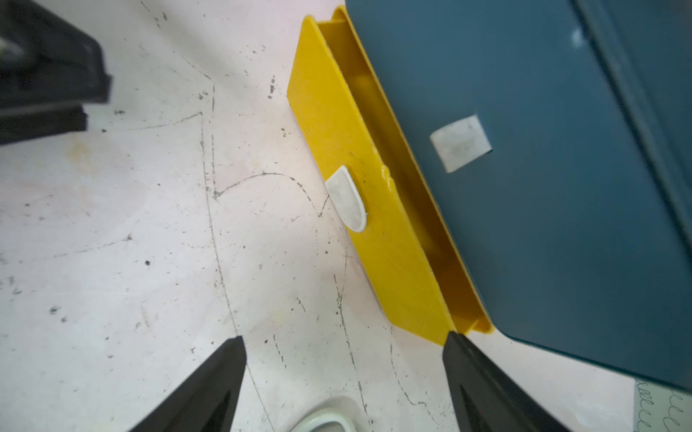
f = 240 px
**how far ahead of the gripper tips is the pulled-out yellow drawer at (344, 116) along its axis
(in centimeters)**
That'd be 7.7cm.

**Along the hand's up/down axis, how far is the pulled-out yellow drawer from the gripper's pointing line (centimeters)?**
Just 7.2cm up.

